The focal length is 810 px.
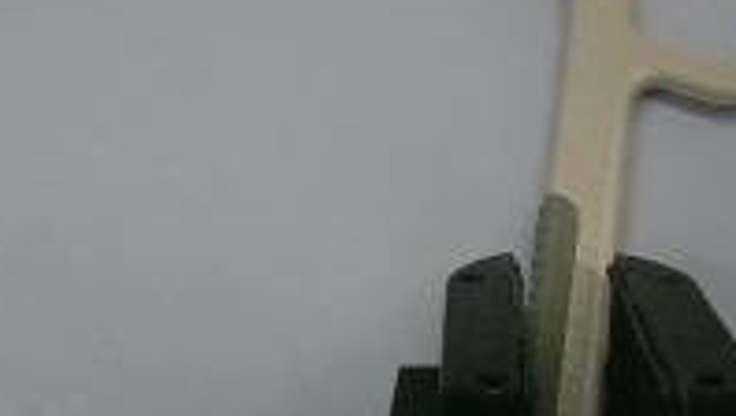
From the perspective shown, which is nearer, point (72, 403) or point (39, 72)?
point (72, 403)

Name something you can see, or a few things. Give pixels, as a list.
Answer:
- hanger (581, 109)

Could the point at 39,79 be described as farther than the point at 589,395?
Yes

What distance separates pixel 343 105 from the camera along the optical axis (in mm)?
115

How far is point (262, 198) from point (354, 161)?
15 mm

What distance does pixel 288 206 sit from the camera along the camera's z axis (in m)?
0.111

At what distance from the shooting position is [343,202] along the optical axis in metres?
0.108

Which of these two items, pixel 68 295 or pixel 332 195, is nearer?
pixel 332 195

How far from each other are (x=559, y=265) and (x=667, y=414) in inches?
1.10

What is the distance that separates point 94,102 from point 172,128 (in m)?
0.015

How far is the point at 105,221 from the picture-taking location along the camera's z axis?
13.6cm

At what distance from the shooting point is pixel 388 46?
117 mm

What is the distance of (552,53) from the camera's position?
109mm

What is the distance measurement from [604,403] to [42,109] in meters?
0.106

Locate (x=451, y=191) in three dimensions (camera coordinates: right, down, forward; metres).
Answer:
(0.011, -0.002, 0.103)

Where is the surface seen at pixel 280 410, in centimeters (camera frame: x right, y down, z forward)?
(-1.0, 2.4, 9.8)

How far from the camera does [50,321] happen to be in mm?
132

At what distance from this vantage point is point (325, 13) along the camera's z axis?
4.89 inches
